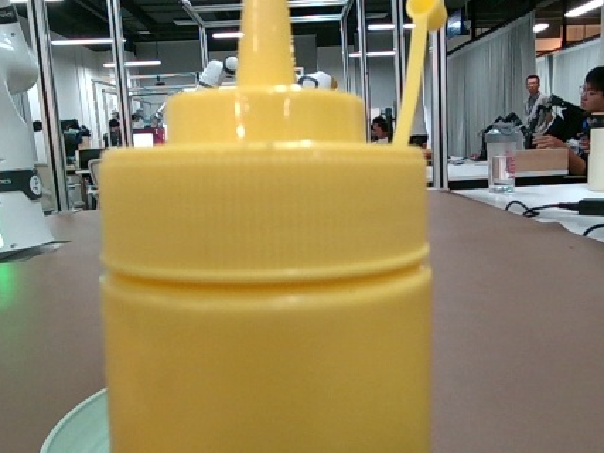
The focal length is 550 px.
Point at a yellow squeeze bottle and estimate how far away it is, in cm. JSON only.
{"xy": [266, 282], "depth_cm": 7.7}
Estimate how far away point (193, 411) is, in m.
0.080
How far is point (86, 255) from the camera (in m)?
0.942
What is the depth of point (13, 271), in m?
0.843
